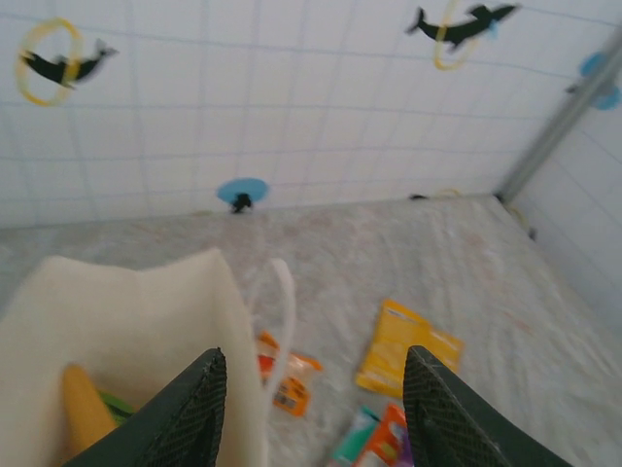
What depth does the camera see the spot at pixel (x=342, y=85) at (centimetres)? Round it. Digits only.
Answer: 56
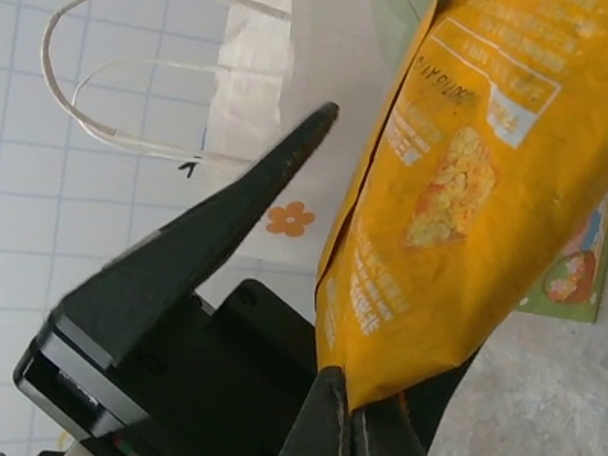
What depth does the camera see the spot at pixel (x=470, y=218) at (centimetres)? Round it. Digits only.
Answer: 8
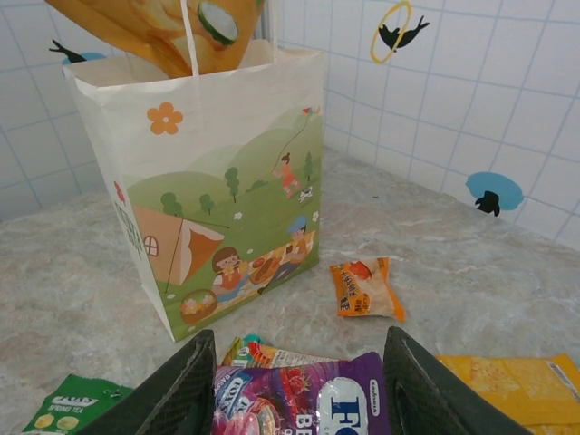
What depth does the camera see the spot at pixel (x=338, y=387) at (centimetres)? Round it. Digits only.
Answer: 25
